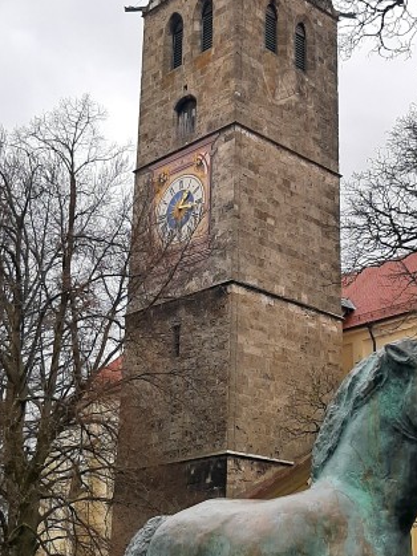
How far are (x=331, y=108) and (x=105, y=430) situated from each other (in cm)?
1698

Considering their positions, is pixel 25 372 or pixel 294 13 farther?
pixel 294 13

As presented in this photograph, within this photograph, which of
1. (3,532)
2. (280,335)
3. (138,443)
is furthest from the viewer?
(280,335)

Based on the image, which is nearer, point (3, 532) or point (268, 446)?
point (3, 532)

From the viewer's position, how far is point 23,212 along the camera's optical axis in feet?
73.2

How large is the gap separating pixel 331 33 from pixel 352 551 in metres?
32.9

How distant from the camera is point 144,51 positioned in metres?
35.5

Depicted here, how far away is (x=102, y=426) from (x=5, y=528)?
302cm

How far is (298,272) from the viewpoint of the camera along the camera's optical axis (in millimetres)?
30489

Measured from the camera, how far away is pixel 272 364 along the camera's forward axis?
93.4 ft

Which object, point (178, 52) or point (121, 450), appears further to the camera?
point (178, 52)

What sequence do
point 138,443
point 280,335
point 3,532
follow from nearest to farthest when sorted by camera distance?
point 3,532, point 138,443, point 280,335

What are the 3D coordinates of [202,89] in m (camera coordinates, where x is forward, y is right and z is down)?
(31.80, -0.19, -6.33)

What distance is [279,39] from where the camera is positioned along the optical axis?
3298cm

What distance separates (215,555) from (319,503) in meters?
0.63

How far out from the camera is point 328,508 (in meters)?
3.99

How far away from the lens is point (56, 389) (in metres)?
21.2

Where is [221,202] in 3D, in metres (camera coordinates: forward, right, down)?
(29.54, 0.40, -2.36)

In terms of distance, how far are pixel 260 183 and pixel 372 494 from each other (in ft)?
86.6

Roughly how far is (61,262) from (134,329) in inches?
156

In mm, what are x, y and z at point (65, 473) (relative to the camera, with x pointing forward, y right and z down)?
(21421, -3201, 4394)

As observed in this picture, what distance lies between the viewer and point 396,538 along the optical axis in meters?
3.89

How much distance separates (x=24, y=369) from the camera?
2097 centimetres
